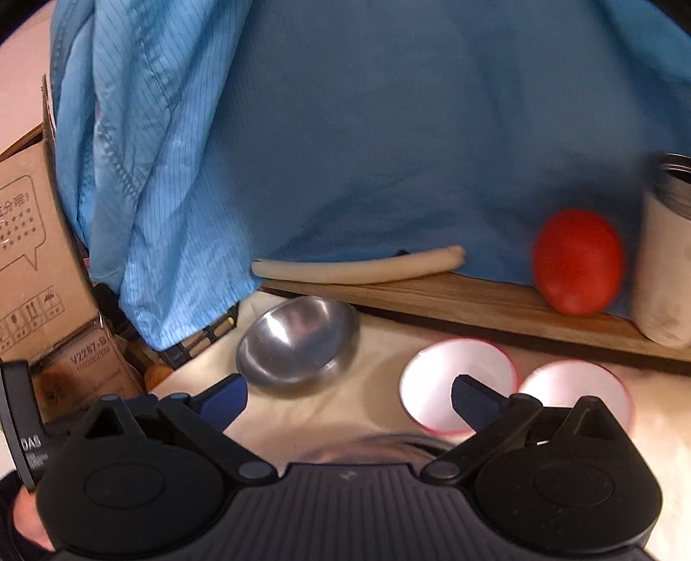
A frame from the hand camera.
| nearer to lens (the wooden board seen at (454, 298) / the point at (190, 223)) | The wooden board seen at (454, 298) |
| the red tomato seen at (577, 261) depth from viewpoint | 157 mm |
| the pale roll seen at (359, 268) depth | 285 mm |
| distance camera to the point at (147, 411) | 75 mm |
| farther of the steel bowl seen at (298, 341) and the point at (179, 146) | The steel bowl seen at (298, 341) |
